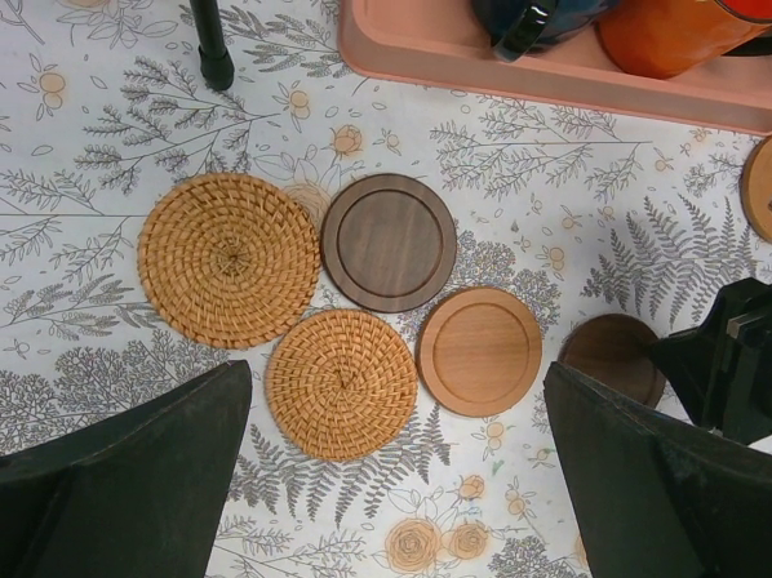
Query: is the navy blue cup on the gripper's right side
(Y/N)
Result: Y.
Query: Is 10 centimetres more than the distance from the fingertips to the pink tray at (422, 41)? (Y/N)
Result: N.
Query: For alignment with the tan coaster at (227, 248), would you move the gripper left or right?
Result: Left.
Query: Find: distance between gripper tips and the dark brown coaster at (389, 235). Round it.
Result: 19 centimetres.
